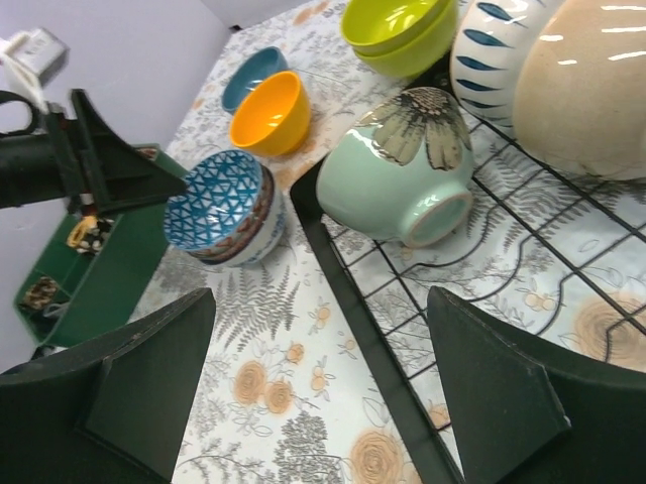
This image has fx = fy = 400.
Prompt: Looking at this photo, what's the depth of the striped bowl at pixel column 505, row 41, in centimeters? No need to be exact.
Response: roughly 23 cm

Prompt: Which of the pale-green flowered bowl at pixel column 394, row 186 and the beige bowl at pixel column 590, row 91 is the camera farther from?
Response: the pale-green flowered bowl

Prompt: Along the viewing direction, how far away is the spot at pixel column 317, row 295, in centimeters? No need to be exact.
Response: roughly 37 cm

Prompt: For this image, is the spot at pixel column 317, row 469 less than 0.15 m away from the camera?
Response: no

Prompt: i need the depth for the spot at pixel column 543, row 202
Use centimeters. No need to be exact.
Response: roughly 28 cm

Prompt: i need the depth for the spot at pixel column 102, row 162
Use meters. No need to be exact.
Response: roughly 0.33 m

